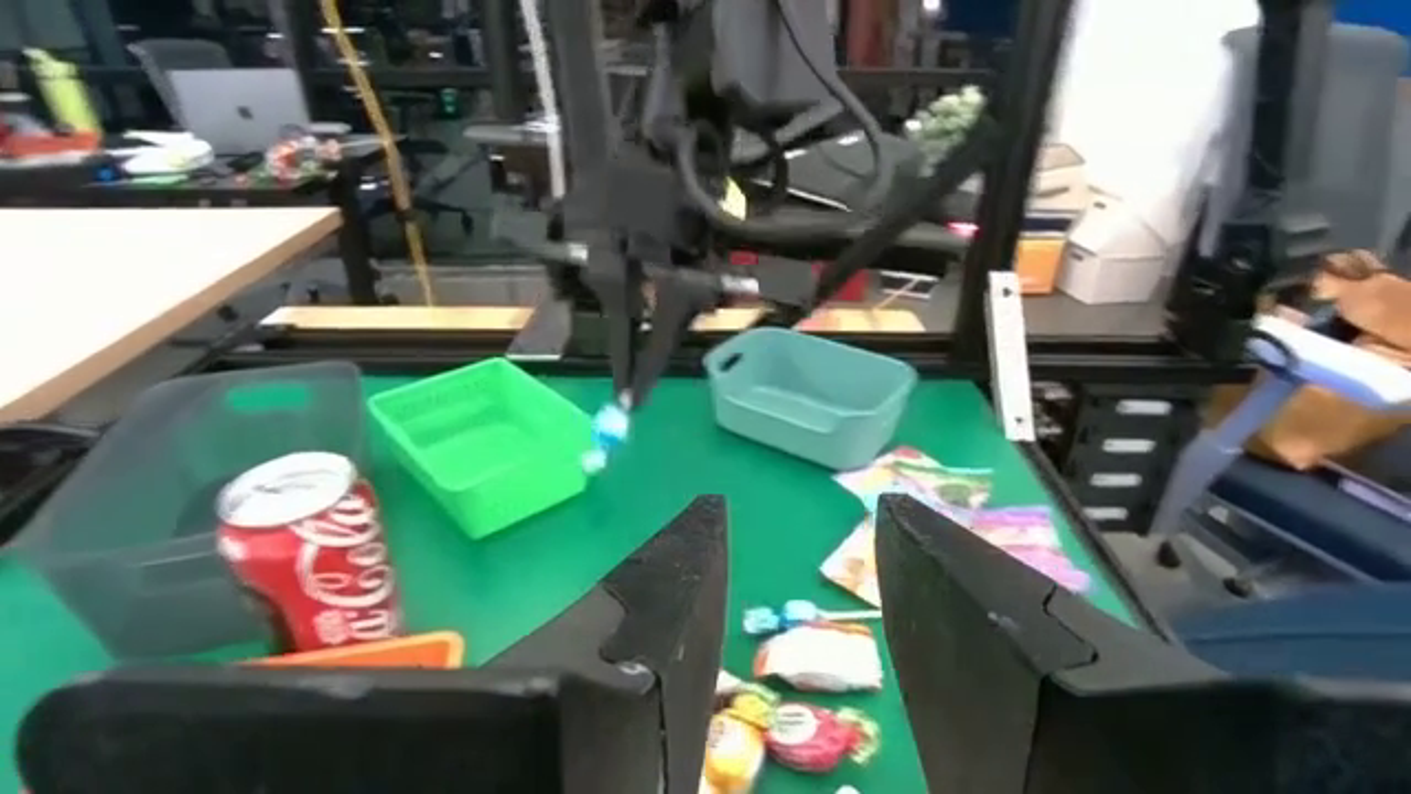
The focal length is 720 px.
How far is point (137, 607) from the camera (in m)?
0.37
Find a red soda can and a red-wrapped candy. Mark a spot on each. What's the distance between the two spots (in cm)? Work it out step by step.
Red soda can: at (300, 541), depth ~ 30.3 cm
Red-wrapped candy: at (821, 737), depth ~ 32.6 cm
Difference in the image plane ~ 24.5 cm
Depth difference = 32.6 - 30.3 = 2.3 cm
Straight-line distance = sqrt(difference in the image plane**2 + depth difference**2) = sqrt(24.5**2 + 2.3**2) = 24.6 cm
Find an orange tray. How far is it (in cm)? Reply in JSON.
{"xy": [433, 649], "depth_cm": 32.8}
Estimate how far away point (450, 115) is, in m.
3.70
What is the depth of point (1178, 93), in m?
3.02
